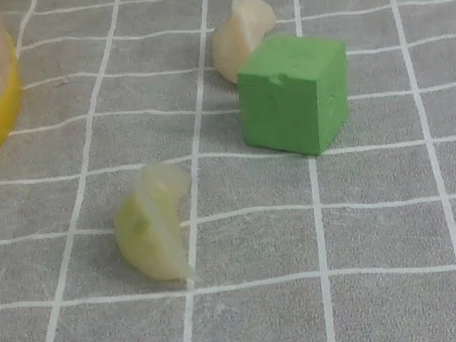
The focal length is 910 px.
Operator: need width of the greenish dumpling located at <153, 223>
[A] 0.039 m [B] 0.025 m
Robot: B
Operator: What distance is the greenish dumpling located at <153, 223> from the camera at?
[A] 0.329 m [B] 0.641 m [C] 0.169 m
Robot: A
